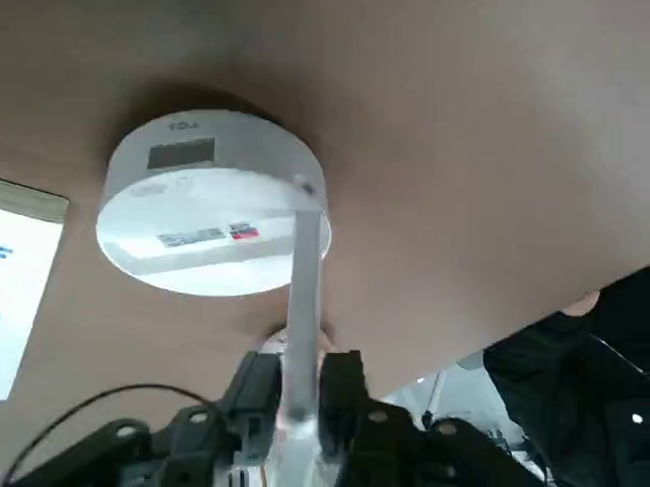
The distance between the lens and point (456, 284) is 36.8 cm.
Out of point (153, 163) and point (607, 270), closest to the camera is point (153, 163).
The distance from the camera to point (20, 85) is 16.5 cm.
